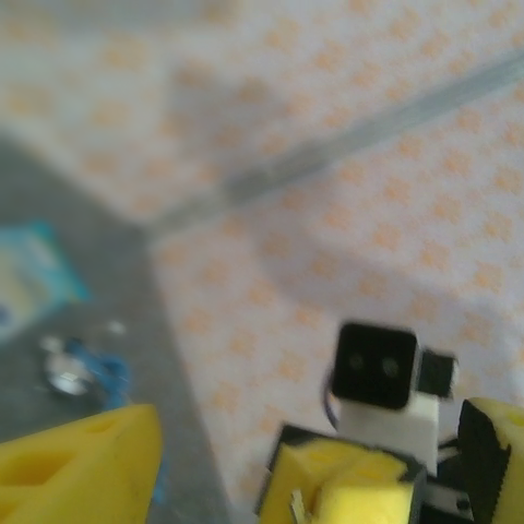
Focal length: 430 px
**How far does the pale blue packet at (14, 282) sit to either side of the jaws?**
25.8 cm left

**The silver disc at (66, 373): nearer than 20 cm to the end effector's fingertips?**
No

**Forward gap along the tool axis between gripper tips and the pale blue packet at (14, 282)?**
~25.1 cm

